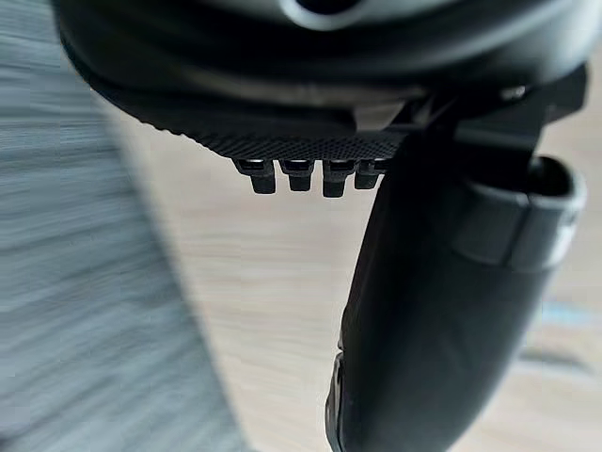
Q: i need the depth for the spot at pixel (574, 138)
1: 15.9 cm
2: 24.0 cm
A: 2
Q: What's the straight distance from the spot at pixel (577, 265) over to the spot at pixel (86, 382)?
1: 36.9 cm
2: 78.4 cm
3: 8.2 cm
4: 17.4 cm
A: 2
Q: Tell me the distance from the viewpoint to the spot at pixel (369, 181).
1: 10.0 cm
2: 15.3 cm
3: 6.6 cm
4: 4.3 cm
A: 2
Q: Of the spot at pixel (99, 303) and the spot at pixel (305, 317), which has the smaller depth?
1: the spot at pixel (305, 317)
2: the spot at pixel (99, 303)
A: 1
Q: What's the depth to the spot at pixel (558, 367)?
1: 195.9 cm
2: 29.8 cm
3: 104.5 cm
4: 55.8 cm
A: 2
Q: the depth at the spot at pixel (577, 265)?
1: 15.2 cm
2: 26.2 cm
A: 2
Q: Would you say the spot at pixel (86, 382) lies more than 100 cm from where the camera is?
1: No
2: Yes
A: 1
